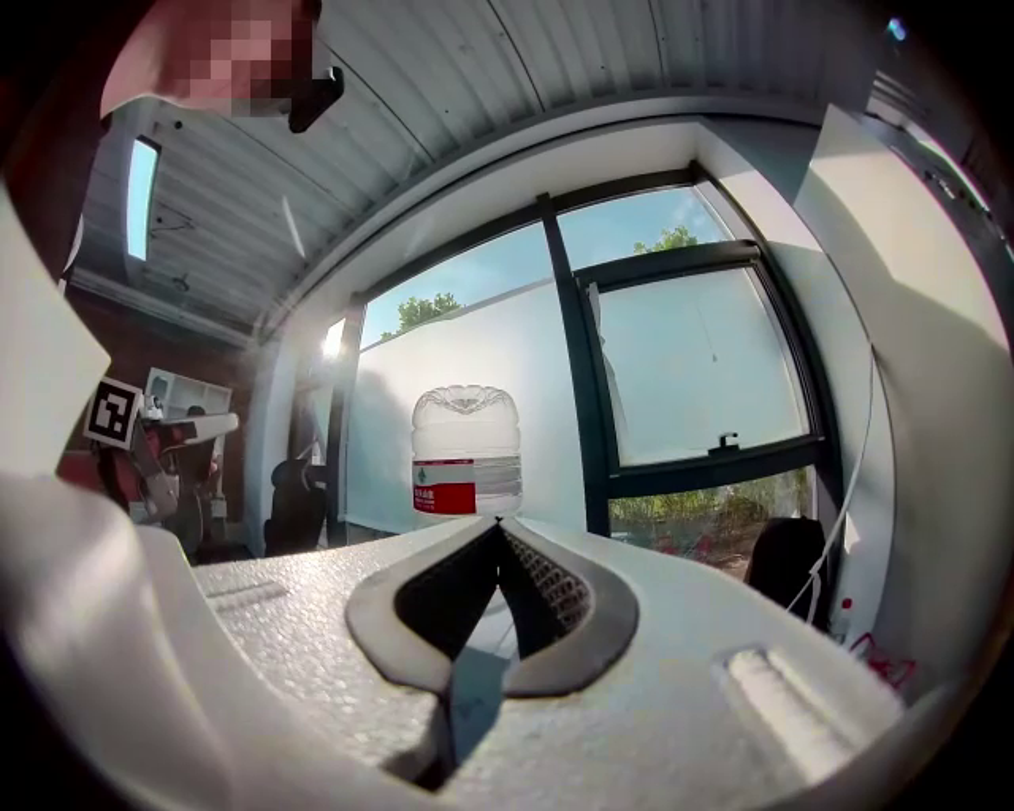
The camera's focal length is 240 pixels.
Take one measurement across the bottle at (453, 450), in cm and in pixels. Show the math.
Physical span ≈ 21.0 cm
Opposite edges: (414, 450), (518, 450)
Span in pixels = 518 - 414 = 104 px
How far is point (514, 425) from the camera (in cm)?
50.7
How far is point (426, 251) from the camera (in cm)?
149.1
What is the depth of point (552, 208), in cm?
108.4
